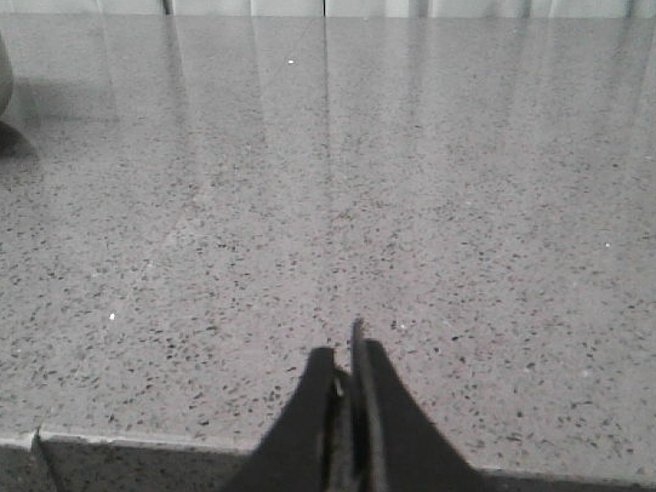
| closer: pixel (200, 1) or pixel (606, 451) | Pixel (606, 451) |
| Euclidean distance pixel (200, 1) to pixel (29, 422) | 650 millimeters |
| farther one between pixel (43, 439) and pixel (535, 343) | Pixel (535, 343) |
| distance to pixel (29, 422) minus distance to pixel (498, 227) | -97 millimeters |
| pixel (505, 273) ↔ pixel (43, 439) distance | 189 millimeters |
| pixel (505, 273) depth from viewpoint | 263 millimeters |
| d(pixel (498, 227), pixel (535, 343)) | 86 millimeters |
